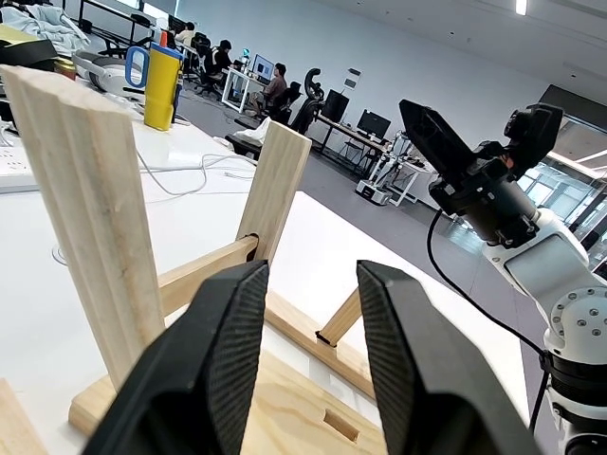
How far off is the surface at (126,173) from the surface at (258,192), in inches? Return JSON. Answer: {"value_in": 5.9}
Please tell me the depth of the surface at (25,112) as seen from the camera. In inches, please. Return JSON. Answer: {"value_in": 3.5}
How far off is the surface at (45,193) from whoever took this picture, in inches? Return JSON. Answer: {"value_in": 4.3}
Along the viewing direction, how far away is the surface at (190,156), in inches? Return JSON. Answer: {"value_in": 30.0}
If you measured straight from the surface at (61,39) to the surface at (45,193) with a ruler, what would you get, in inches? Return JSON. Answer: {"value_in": 60.4}
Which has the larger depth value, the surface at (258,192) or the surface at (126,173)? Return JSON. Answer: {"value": "surface at (258,192)"}
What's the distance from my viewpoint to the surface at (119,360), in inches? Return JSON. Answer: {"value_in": 6.3}
